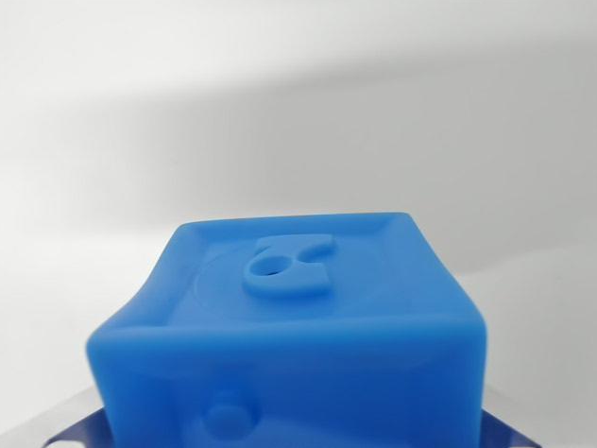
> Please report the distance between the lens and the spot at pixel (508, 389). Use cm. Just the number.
18.8
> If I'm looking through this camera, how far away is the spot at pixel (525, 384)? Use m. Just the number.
0.188
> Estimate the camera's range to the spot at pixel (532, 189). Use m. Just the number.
0.165
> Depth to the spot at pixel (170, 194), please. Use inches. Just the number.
6.7
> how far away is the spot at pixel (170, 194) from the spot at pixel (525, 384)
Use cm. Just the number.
15.4
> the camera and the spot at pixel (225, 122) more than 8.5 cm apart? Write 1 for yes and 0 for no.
1
